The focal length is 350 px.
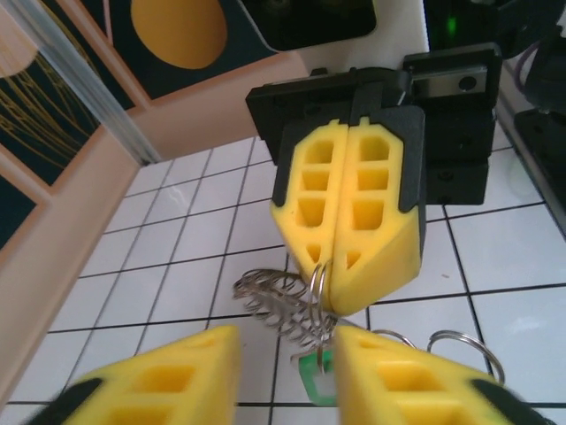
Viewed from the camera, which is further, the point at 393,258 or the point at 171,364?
the point at 393,258

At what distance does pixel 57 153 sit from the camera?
667 millimetres

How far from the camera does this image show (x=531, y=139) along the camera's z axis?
424mm

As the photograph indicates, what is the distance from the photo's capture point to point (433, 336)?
1.078 feet

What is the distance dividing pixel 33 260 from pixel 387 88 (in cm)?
66.1

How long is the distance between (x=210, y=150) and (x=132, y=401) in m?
0.708

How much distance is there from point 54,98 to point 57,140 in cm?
8.5

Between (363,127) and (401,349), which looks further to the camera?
(363,127)

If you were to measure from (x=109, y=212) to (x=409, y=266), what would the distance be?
0.729 meters

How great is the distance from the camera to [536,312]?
1.018 feet

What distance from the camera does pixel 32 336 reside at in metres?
0.550

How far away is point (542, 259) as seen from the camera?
33.8cm

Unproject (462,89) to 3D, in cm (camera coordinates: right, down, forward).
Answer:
(7.1, -4.9, 13.6)

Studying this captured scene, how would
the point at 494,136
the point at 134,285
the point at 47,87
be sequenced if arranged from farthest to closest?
the point at 47,87 > the point at 134,285 > the point at 494,136

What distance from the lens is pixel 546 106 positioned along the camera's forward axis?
336 millimetres

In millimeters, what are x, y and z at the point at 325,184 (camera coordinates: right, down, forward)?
(16, -11, 127)

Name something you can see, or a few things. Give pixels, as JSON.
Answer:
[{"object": "green key", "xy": [319, 376]}, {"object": "keyring", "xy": [275, 297]}]

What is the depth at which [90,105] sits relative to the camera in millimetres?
754
